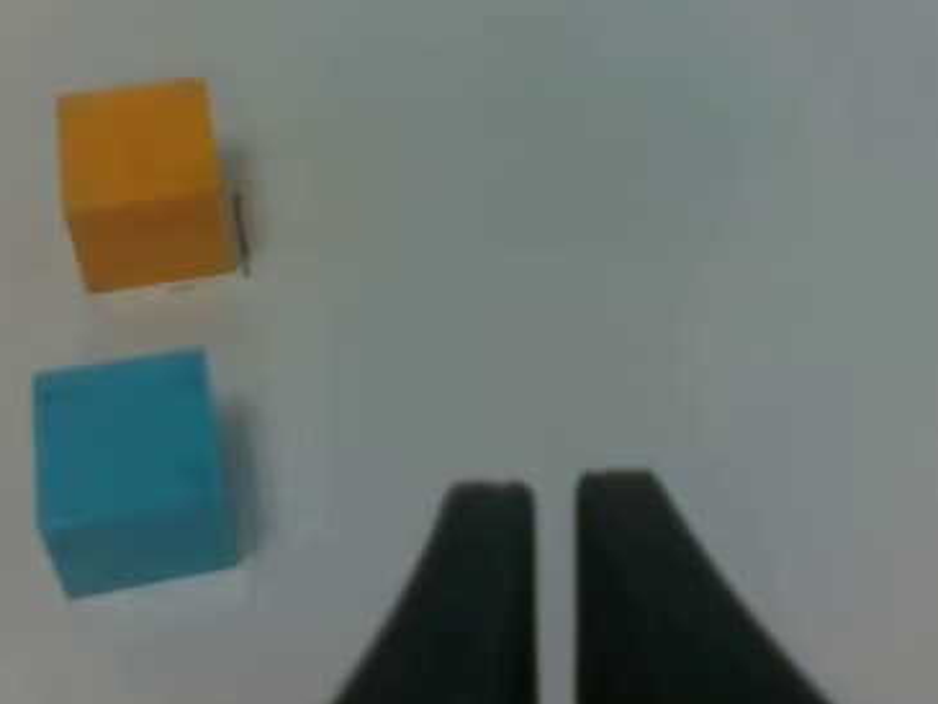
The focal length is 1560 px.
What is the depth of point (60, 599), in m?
0.38
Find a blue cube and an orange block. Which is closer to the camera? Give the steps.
Blue cube: pixel (132, 481), depth: about 35.9 cm
Orange block: pixel (142, 199), depth: about 41.0 cm
Compare the depths: 35.9 < 41.0
Answer: blue cube
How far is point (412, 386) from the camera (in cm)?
42.2
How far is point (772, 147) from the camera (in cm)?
48.2
